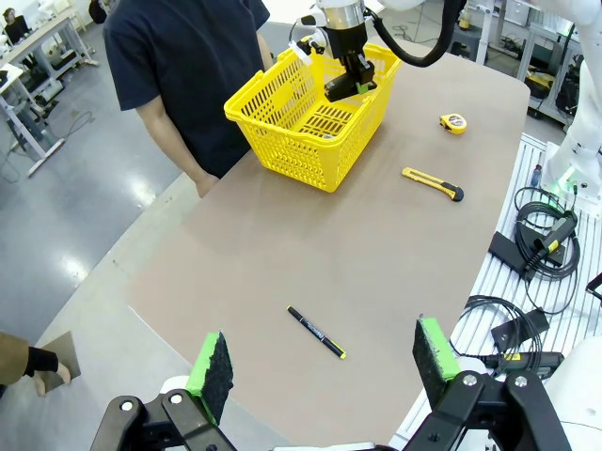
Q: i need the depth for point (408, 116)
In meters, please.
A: The depth is 0.83 m.
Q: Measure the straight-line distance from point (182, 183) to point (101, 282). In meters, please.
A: About 0.78 m apart.
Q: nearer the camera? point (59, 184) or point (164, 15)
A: Point (164, 15), I think.
